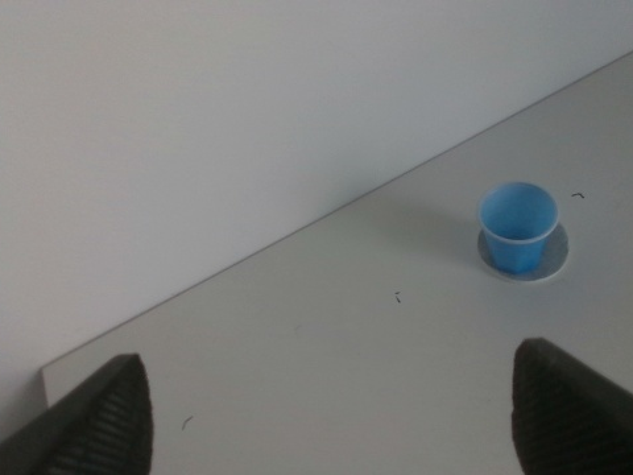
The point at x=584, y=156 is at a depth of 67 centimetres.
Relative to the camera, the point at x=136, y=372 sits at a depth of 11 centimetres.
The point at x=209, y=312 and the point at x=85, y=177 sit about 22 centimetres from each other.
